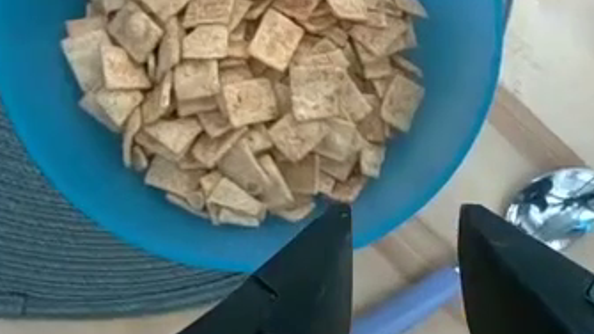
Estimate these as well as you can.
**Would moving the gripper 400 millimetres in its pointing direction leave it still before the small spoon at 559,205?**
nope

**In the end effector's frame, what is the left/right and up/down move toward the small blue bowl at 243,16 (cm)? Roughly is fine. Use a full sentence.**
To center the small blue bowl at 243,16 on the tool axis, the gripper moves 6 centimetres left and 2 centimetres up.

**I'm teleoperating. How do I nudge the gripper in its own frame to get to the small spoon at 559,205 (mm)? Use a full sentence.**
Measured from the fingertips in gripper coordinates, the small spoon at 559,205 lies 78 millimetres right, 66 millimetres down and 145 millimetres forward.

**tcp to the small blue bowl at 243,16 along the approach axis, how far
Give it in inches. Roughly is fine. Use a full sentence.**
Depth-wise, along the approach, the small blue bowl at 243,16 lies in front of the fingers by 5 inches.

